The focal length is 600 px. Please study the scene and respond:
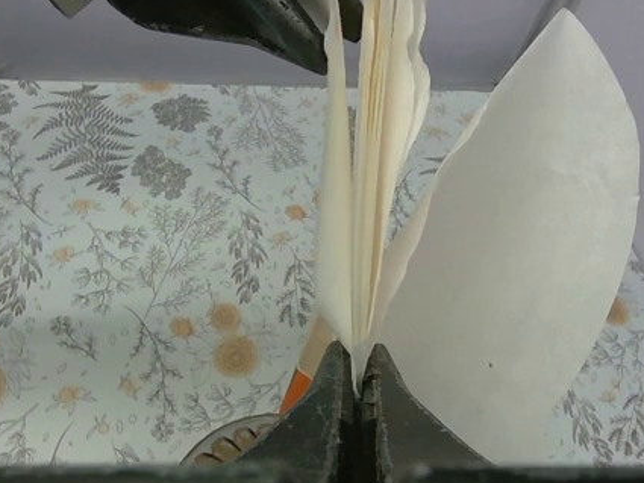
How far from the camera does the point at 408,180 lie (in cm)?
68.4

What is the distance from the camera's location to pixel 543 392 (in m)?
0.15

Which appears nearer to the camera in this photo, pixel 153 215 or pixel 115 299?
pixel 115 299

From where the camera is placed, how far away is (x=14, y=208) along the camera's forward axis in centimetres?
58.3

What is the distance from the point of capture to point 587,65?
152 mm

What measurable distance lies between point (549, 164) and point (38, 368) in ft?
1.54

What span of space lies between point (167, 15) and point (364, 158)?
0.11m

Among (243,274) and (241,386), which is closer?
(241,386)

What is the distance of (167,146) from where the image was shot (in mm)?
657

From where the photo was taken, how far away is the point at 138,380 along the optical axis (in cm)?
50.4

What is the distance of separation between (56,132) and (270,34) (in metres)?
0.54

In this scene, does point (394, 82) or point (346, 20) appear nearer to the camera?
point (394, 82)

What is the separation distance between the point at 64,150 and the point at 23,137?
0.04 metres

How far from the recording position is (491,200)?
0.488ft

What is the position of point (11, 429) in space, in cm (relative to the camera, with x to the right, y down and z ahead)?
(-24.1, 14.6, 46.7)

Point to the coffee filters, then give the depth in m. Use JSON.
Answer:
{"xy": [537, 258], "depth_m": 0.149}

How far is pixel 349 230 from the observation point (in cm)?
11.6

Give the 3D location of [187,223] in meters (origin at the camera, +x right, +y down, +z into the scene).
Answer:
(-0.133, -0.017, 0.604)
